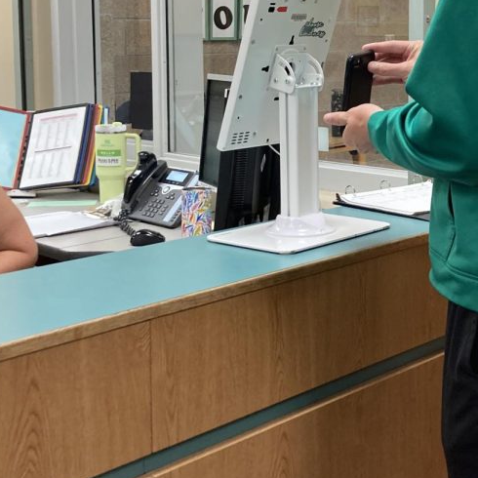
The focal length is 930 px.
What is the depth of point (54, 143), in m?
3.195
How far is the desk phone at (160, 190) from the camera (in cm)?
276.0
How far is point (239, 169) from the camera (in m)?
1.851
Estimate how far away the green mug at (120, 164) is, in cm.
291.8
